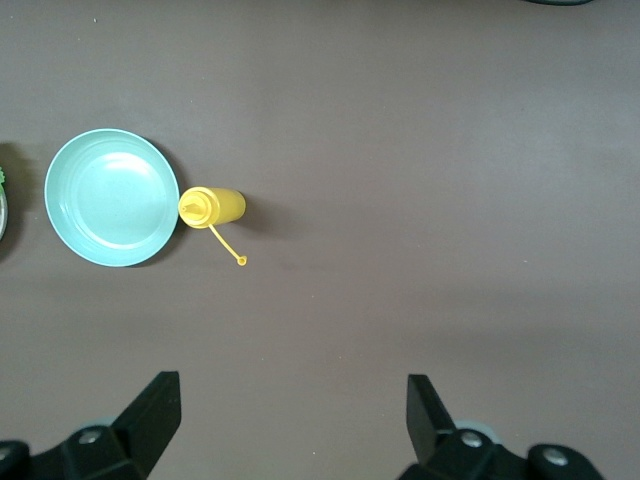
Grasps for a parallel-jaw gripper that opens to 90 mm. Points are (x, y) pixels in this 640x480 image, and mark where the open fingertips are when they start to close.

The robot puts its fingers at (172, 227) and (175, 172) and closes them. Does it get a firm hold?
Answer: No

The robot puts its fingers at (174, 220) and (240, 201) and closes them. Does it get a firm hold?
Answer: Yes

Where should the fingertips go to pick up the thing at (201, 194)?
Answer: [[204, 234], [213, 180]]

